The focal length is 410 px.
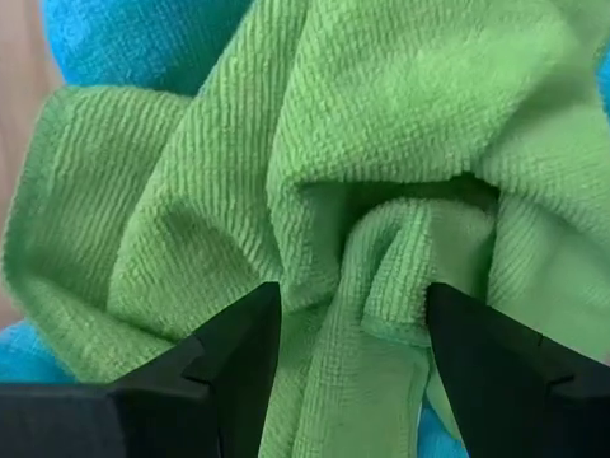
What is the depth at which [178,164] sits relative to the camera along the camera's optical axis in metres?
0.108

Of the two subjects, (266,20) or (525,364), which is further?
(266,20)

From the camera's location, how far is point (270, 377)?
0.302 ft

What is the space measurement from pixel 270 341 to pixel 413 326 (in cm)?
4.0

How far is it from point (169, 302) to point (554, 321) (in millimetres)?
116

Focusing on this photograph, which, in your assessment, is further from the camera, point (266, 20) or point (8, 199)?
point (8, 199)

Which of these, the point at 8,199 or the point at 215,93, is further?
the point at 8,199

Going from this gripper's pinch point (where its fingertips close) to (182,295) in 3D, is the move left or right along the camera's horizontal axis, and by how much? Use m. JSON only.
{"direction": "left", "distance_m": 0.050}

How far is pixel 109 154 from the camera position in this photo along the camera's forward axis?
0.113 meters

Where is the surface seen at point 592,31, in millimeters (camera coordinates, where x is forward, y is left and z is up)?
(121, -87, 60)

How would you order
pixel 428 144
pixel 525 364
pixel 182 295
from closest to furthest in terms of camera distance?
pixel 525 364, pixel 428 144, pixel 182 295

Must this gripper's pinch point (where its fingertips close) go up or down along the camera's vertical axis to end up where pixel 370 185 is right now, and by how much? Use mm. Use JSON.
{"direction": "up", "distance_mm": 32}

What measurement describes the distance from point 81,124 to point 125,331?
58 mm

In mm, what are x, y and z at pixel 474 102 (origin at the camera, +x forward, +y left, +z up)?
(99, -41, 31)

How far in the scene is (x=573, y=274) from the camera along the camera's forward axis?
0.392ft

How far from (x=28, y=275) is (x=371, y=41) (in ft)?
0.361

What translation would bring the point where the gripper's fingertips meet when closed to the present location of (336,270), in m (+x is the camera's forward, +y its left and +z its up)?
(0.008, 0.006, 0.008)

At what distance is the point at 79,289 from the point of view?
120mm

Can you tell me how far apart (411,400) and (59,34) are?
14.7 centimetres

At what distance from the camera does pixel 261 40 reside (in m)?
0.104

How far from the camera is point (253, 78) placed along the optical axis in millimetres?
105

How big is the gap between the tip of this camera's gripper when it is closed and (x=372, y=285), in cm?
0.6

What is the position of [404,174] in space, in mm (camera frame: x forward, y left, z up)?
(103, -25, 14)

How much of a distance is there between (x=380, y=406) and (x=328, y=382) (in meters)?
0.021

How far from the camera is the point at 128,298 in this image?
118mm

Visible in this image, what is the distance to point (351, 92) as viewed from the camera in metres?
0.101

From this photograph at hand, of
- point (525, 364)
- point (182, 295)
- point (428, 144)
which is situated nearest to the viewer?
point (525, 364)
